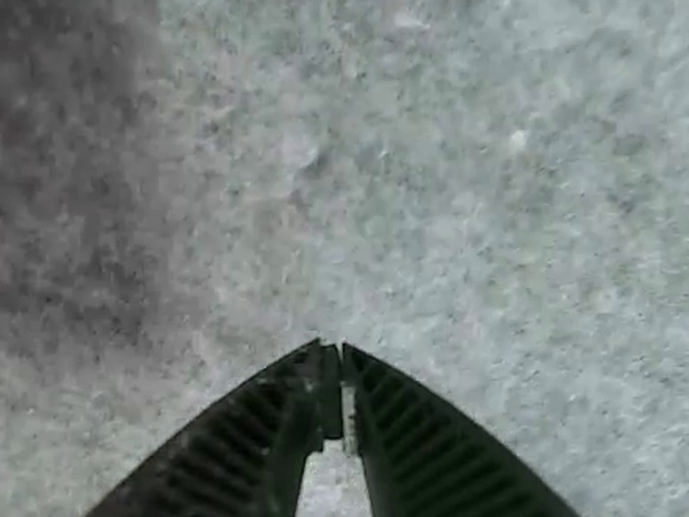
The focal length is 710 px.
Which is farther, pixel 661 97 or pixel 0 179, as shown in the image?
pixel 0 179

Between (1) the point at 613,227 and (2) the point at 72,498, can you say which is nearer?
(1) the point at 613,227

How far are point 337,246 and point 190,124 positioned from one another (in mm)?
44

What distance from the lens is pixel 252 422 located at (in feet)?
0.362

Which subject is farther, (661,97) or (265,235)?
(265,235)

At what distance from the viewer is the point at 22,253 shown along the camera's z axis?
0.597 ft

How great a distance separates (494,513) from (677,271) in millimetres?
104

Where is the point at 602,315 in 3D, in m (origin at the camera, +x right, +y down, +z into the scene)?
(0.065, 0.014, 0.176)

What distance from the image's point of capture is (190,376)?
0.194 metres

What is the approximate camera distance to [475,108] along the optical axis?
0.156 m

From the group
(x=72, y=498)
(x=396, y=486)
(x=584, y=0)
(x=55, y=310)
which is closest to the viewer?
(x=396, y=486)

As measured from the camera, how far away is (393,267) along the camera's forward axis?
0.175m

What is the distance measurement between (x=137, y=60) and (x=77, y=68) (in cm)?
1.4

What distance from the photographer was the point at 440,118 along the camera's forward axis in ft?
0.517

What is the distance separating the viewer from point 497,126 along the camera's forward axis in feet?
0.517

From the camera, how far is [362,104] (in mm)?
158

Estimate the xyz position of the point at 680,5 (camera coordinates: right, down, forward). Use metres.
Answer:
(0.069, -0.052, 0.144)

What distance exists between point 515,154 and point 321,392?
7.3 centimetres

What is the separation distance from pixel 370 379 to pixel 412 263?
0.054 metres

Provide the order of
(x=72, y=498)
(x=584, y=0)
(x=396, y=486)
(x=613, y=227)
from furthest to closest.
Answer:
(x=72, y=498), (x=613, y=227), (x=584, y=0), (x=396, y=486)

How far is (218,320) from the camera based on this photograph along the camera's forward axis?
0.609 ft

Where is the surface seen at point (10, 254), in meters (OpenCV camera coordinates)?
(-0.083, -0.001, 0.183)

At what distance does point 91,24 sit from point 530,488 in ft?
0.423
